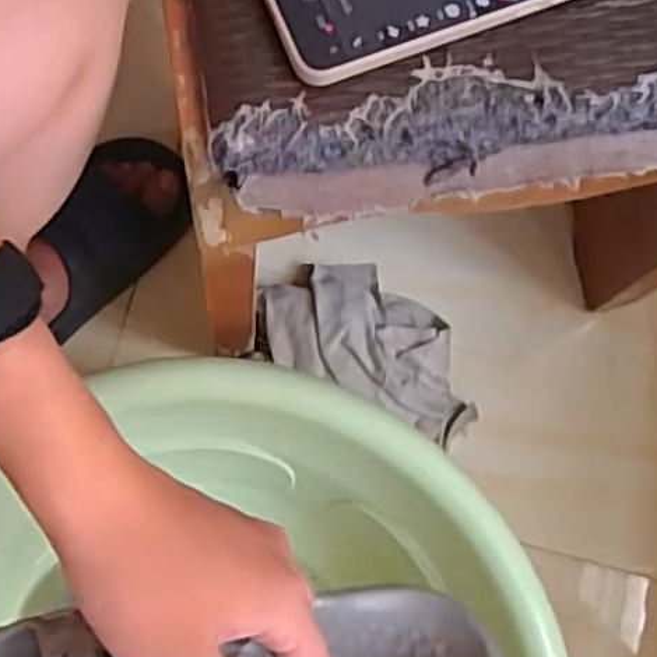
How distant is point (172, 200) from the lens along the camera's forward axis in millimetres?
767

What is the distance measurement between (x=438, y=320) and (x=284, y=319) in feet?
0.485

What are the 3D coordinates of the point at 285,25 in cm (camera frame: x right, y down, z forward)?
(-2.0, -13.3, 37.4)

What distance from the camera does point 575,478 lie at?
768 mm

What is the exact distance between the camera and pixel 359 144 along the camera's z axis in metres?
0.376

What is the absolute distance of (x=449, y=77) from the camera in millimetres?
381

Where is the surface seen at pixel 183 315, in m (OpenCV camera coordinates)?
(-0.135, -0.012, 0.773)

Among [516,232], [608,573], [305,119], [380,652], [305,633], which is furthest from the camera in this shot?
[516,232]

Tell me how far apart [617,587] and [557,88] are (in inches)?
19.92

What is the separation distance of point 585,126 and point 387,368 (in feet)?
1.162

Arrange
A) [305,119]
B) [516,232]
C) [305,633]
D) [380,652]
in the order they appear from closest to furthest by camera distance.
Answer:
[305,633], [305,119], [380,652], [516,232]

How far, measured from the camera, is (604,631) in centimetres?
73.1

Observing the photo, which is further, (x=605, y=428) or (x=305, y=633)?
(x=605, y=428)

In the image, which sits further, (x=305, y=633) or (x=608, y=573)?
(x=608, y=573)

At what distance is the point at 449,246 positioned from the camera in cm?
81.8

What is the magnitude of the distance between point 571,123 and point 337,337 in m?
0.358

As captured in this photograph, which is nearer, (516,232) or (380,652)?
(380,652)

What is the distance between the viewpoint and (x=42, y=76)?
34.3 cm

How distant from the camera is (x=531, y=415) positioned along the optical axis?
0.787 metres

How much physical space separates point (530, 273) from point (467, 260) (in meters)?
0.059

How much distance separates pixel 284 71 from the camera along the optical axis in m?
0.373

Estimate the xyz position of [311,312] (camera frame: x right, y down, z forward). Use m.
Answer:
(-0.017, -0.014, 0.737)

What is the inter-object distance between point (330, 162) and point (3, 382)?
0.575 feet
